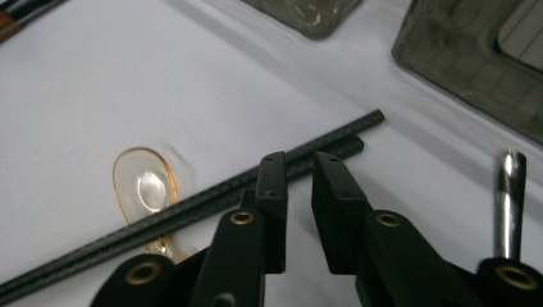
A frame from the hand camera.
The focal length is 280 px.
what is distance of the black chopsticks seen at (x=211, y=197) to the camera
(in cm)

12.3

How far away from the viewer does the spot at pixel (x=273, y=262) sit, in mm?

76

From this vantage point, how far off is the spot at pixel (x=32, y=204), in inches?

5.6

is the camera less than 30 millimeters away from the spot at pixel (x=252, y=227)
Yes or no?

No.

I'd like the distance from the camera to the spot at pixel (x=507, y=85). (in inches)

4.3

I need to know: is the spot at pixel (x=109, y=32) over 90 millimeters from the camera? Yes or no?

Yes.

